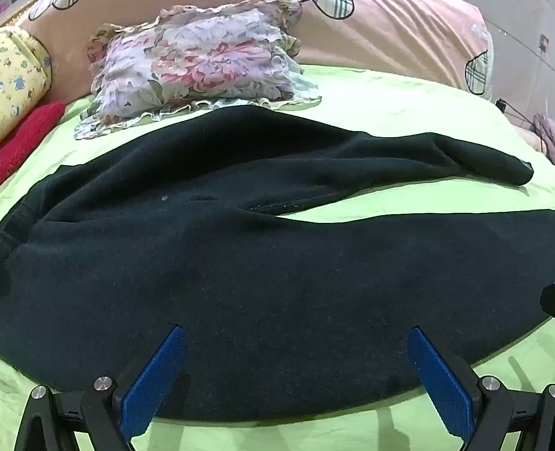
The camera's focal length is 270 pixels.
Q: Camera-to-pixel (272,214) range in centimetres? Leave out the unit.
A: 23.5
Q: How distant is pixel (431,273) from the floral frilled cloth at (198,64) in centimetres? Leave out the unit.
A: 54.6
Q: Estimate the camera's range to the floral frilled cloth at (198,64). Answer in centimetres. Leave out the unit.
A: 46.6
Q: Guess how far pixel (136,42) is from the lens. Answer in centimetres. Leave out the unit.
A: 46.6
Q: In terms of depth, which comes first from the camera: pixel (317,58) or pixel (234,257)?
A: pixel (234,257)
Q: Pixel (427,340) — depth in centimetres? Leave out the unit.
A: 8.4
